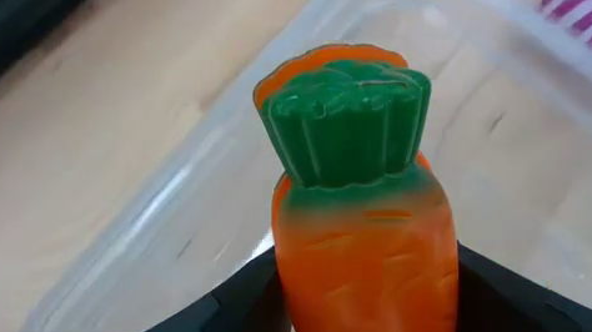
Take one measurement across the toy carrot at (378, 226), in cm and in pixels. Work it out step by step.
Physical span ≈ 3.3 cm
Edges: (275, 241), (451, 216)
Span in pixels = √((451 − 275)² + (241 − 216)²) = 178 px
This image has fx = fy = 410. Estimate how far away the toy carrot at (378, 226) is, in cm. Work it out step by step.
Distance from the camera = focal length × physical span / span in pixels = 410 × 3.3 / 178 = 7.6 cm
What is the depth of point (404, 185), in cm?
7.2
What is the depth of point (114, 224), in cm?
16.3
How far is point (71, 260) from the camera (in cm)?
15.8
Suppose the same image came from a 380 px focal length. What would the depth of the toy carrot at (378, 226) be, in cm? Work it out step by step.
Distance from the camera = focal length × physical span / span in pixels = 380 × 3.3 / 178 = 7.0 cm
